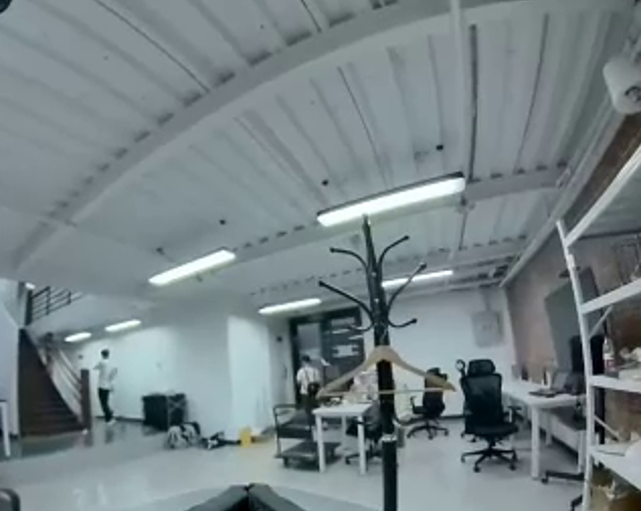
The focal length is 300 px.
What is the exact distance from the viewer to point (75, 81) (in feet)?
4.593

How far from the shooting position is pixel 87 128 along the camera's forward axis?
1.726 meters

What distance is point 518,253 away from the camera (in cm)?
468.6

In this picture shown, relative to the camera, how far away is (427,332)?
231.37 inches

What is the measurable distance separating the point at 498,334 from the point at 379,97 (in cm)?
515.8

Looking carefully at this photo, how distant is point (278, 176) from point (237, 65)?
3.798ft

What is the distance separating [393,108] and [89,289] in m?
4.232

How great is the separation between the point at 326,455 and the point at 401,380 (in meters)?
1.330

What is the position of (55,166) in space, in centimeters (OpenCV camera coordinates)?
(-199.4, -84.9, 188.7)

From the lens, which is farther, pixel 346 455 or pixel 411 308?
pixel 411 308

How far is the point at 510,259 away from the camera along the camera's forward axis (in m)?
5.234

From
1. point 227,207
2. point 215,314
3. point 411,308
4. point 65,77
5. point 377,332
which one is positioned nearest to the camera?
point 377,332

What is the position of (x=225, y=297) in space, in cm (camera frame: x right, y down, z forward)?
(-167.2, 71.9, 521.7)

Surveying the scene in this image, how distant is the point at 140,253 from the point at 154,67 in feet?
8.351

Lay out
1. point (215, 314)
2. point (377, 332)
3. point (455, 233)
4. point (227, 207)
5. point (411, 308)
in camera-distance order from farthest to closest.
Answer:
point (411, 308) > point (215, 314) > point (455, 233) > point (227, 207) > point (377, 332)

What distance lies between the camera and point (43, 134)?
1.596 m

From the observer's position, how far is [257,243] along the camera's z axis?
3.894 m

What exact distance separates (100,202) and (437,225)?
379.9cm

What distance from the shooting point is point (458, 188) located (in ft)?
8.124

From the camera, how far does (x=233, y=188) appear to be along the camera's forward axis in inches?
109.29

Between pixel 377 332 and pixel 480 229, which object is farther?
pixel 480 229

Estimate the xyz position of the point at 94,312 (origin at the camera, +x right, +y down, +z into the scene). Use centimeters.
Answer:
(-424.2, 87.8, 467.5)

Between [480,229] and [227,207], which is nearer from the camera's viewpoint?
[227,207]
